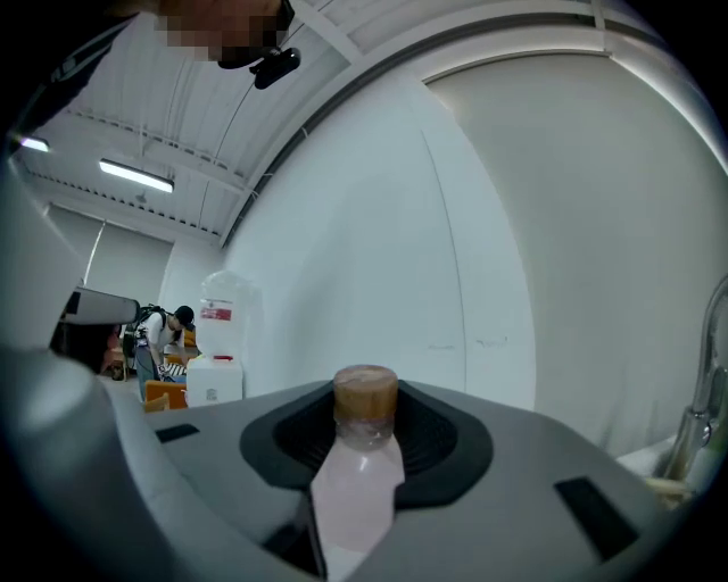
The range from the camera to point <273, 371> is 56.6 centimeters.
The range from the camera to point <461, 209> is 27.0 centimeters.
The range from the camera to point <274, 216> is 101.7 centimeters.
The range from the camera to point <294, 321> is 53.3 centimeters.
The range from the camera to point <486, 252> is 23.2 centimeters.
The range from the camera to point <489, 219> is 23.6 centimeters.
